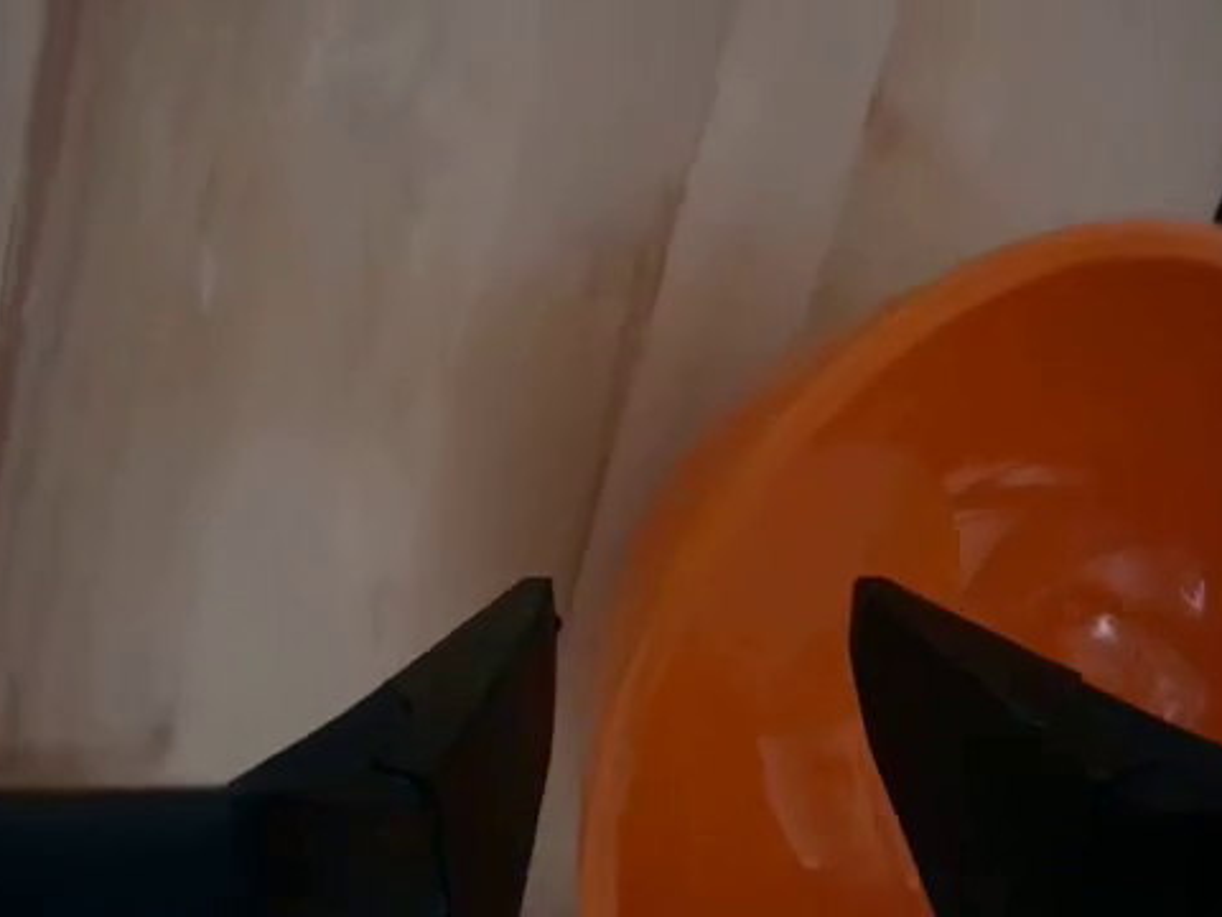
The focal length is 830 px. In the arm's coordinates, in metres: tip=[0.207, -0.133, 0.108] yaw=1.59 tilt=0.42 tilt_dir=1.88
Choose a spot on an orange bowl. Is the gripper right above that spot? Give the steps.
Orange bowl: at (1088, 449)
Where the gripper would land: (506, 447)
Offset right in the picture ≈ 0.145 m
Offset up in the picture ≈ -0.003 m
Picture right, in the arm's axes = (cos(yaw), sin(yaw)) = (cos(1.59), sin(1.59)) = (-0.019, 1.000)
Picture up, in the arm's axes = (-sin(yaw), cos(yaw)) = (-1.000, -0.019)
Move = offset right × picture right + offset up × picture up = 0.145 × (-0.019, 1.000) + (-0.003) × (-1.000, -0.019) = (0.000, 0.145) m
Target = tip + move = (0.207, -0.133) + (0.000, 0.145) = (0.207, 0.012) m
Distance to move = √(0.000² + 0.145²) = 0.145 m
Lined up (within 0.02 m)? 0.145 ≥ 0.02, so no
